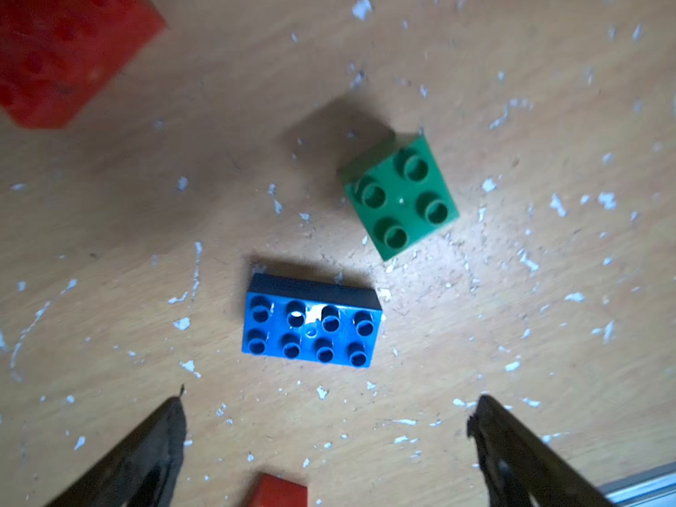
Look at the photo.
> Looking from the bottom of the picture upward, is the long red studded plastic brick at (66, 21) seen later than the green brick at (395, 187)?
yes
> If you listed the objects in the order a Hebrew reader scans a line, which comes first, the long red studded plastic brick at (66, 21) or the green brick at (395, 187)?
the green brick
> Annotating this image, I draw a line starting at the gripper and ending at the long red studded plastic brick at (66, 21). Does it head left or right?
left
